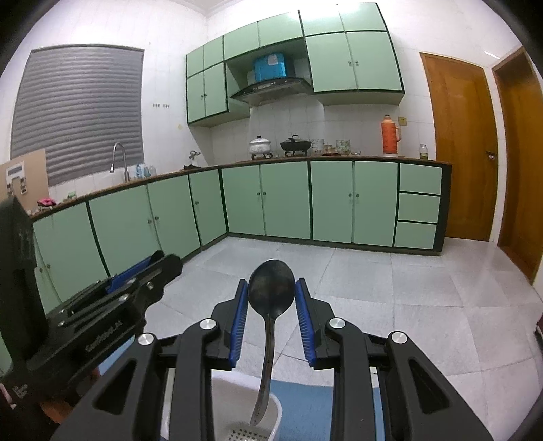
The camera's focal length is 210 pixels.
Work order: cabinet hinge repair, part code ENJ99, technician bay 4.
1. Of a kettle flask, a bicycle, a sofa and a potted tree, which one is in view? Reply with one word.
Flask
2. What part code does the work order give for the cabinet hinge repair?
ENJ99
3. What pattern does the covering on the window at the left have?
It has narrow horizontal slats, like a closed blind.
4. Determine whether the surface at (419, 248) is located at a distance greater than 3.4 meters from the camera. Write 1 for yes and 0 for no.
0
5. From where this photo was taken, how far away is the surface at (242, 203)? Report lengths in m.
2.05 meters
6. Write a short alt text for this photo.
A robot gripper holds a dark spoon over a white container in a kitchen with green cabinets.
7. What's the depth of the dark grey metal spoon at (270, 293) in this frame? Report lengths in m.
0.11 meters
